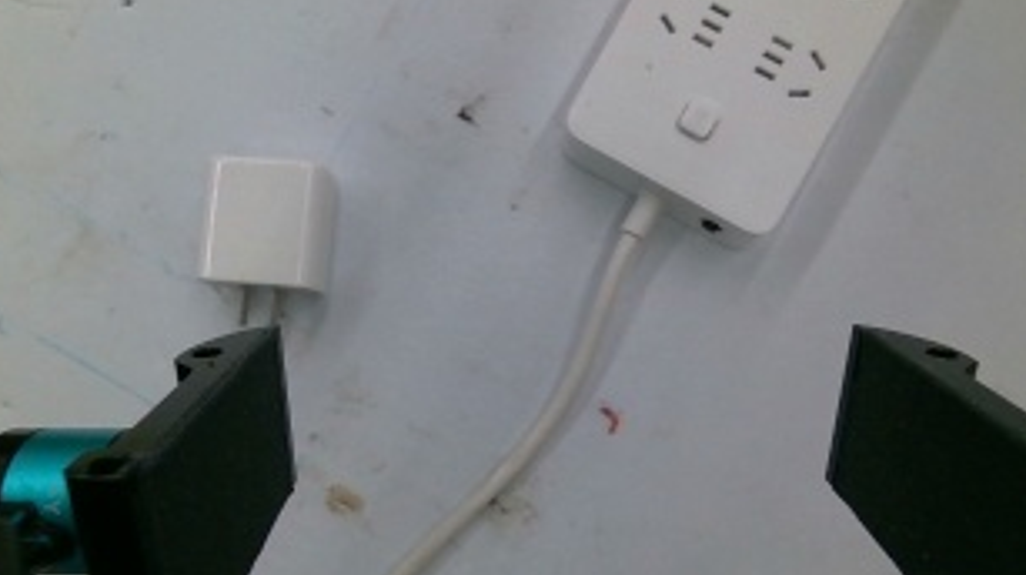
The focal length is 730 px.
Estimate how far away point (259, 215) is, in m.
0.28
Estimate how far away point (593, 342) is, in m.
0.28
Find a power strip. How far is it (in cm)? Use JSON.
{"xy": [746, 35], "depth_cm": 26.2}
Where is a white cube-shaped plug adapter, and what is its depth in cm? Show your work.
Pixel: (269, 235)
Opposite edges: (262, 286), (276, 160)
Apparent size = sqrt((276 - 262)^2 + (286 - 160)^2) = 127 px
Actual size: about 4.9 cm
Distance from the camera = focal length * actual size / apparent size = 730 * 4.9 / 127 = 28.2 cm
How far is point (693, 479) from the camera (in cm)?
28.7
